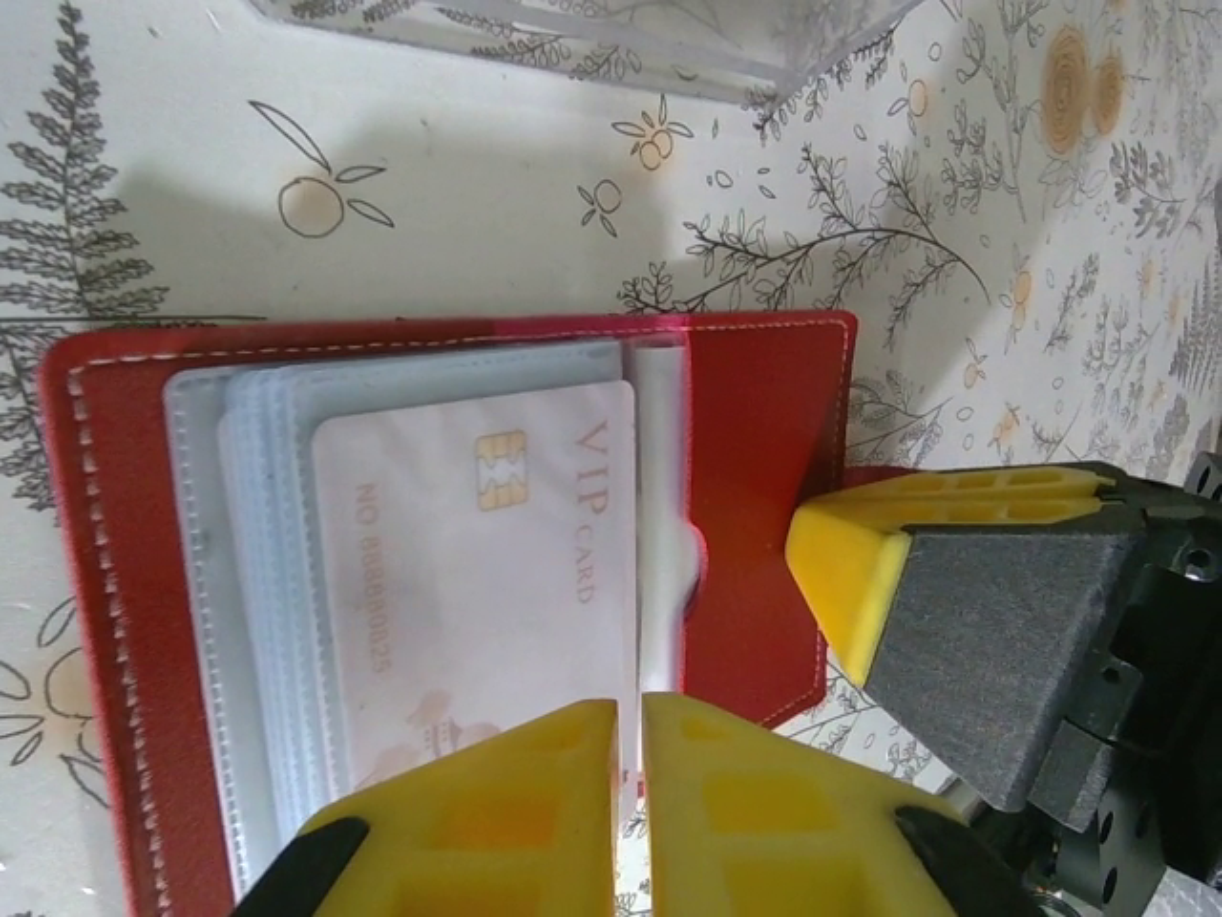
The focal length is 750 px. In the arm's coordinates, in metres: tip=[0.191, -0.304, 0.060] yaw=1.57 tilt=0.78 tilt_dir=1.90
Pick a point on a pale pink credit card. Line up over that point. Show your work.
Pale pink credit card: pixel (478, 556)
Going straight down, the gripper lands at: (495, 650)
Error right in the picture: about -0.002 m
Error up in the picture: about 0.016 m
Picture right, in the arm's axes = (cos(yaw), sin(yaw)) = (cos(1.57), sin(1.57)) = (0.001, 1.000)
Picture up, in the arm's axes = (-sin(yaw), cos(yaw)) = (-1.000, 0.001)
Move = error right * picture right + error up * picture up = -0.002 * (0.001, 1.000) + 0.016 * (-1.000, 0.001) = (-0.016, -0.002) m
New position = tip + move = (0.191, -0.304) + (-0.016, -0.002) = (0.175, -0.306) m
Distance to move = sqrt((-0.016)^2 + (-0.002)^2) = 0.016 m
Already lined up (within 0.02 m)? 0.016 < 0.02, so yes
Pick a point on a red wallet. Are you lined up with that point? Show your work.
Red wallet: pixel (755, 478)
Going straight down, the gripper lands at: (495, 650)
Error right in the picture: about 0.073 m
Error up in the picture: about 0.013 m
Picture right, in the arm's axes = (cos(yaw), sin(yaw)) = (cos(1.57), sin(1.57)) = (0.001, 1.000)
Picture up, in the arm's axes = (-sin(yaw), cos(yaw)) = (-1.000, 0.001)
Move = error right * picture right + error up * picture up = 0.073 * (0.001, 1.000) + 0.013 * (-1.000, 0.001) = (-0.013, 0.073) m
New position = tip + move = (0.191, -0.304) + (-0.013, 0.073) = (0.178, -0.231) m
Distance to move = sqrt((-0.013)^2 + 0.073^2) = 0.074 m
Lined up (within 0.02 m)? 0.074 >= 0.02, so no
